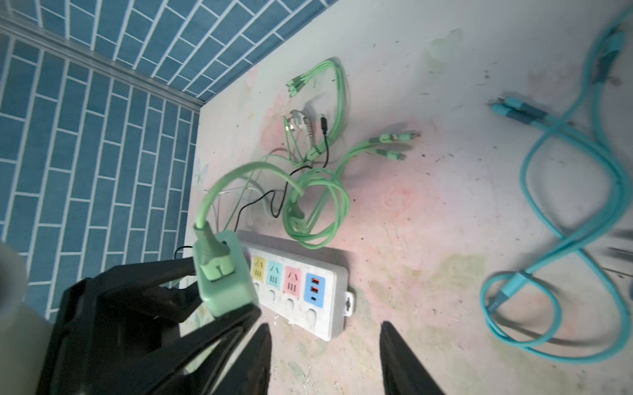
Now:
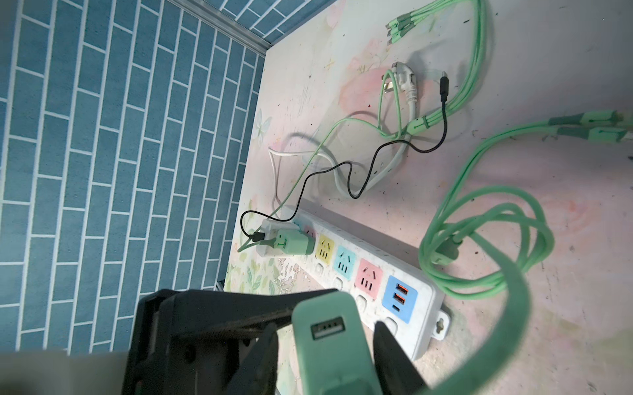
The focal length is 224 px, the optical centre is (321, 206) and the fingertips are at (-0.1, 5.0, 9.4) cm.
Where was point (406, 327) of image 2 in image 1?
[321, 311]
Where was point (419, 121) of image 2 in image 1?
[313, 150]
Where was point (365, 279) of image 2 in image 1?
[290, 283]
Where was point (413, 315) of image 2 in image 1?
[325, 299]
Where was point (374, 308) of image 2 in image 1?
[299, 305]
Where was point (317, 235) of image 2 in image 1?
[252, 258]
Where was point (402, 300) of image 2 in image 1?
[316, 290]
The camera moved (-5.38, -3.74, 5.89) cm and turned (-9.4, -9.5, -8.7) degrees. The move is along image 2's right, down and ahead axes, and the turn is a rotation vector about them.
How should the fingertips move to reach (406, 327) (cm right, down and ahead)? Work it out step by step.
In image 1: (321, 311)
Lens distortion: small
Corrected for the turn = (321, 311) rotated by (9.4, 9.5, 8.7) degrees = (345, 271)
Shift in x = 345 - 406 = -61 px
Pixels from centre = 345 - 321 = 24 px
Depth = (focal length * move right - pixels from centre * move ahead) / shift = (224 * (-5.38) - 24 * 5.89) / (-61) = (-1205.12 - 141.36) / (-61) = -1346.48 / (-61) = 22.1 cm
Right of the camera: about 8.3 cm
Down from the camera: about 11.2 cm
From the fingertips = (right, down, depth) - fingertips = (8.3, 11.2, 22.1) - (-0.1, 5.0, 9.4) = (8.4, 6.2, 12.7) cm
Is that point where the fingertips would close? no
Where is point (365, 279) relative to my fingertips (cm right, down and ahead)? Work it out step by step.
In image 1: (290, 283)
Lens distortion: small
Corrected for the turn = (290, 283) rotated by (9.4, 9.5, 8.7) degrees = (320, 241)
Shift in x = 320 - 365 = -45 px
Pixels from centre = 320 - 321 = -1 px
Depth = (focal length * move right - pixels from centre * move ahead) / shift = (224 * (-5.38) - (-1) * 5.89) / (-45) = (-1205.12 - (-5.89)) / (-45) = -1199.23 / (-45) = 26.6 cm
Right of the camera: about 5.2 cm
Down from the camera: about 8.2 cm
From the fingertips = (right, down, depth) - fingertips = (5.2, 8.2, 26.6) - (-0.1, 5.0, 9.4) = (5.3, 3.2, 17.2) cm
Is that point where the fingertips would close? no
